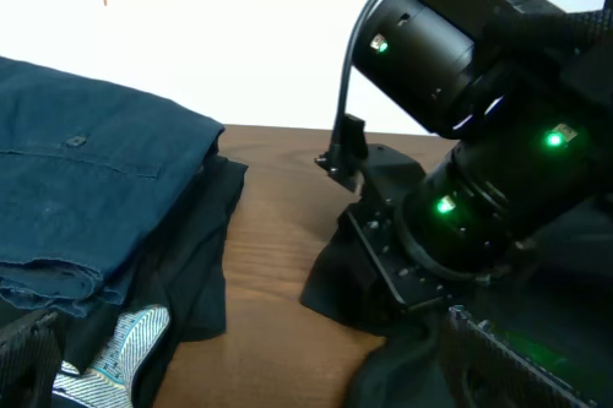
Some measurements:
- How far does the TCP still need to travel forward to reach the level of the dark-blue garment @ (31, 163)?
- 181 mm
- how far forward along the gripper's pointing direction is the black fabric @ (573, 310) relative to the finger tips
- 174 mm
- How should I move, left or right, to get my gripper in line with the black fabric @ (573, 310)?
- right
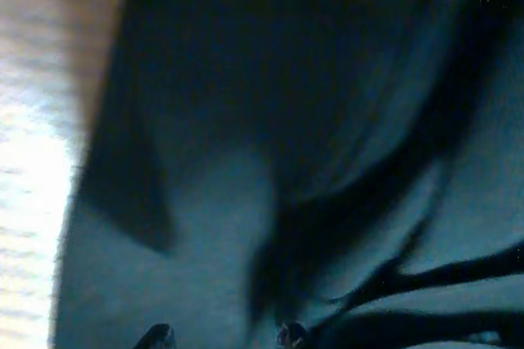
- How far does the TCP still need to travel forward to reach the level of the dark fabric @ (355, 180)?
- 23 mm
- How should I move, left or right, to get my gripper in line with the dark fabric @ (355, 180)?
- right
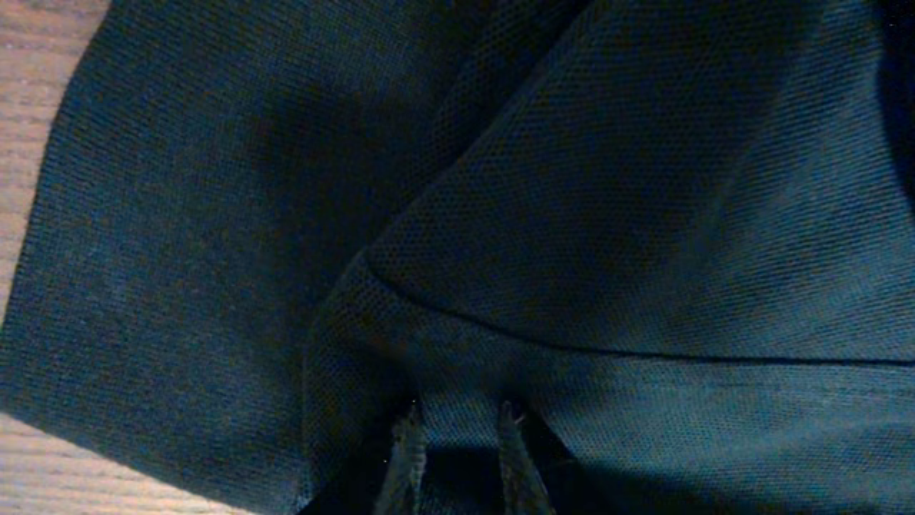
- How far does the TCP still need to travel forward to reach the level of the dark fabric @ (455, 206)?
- 12 mm
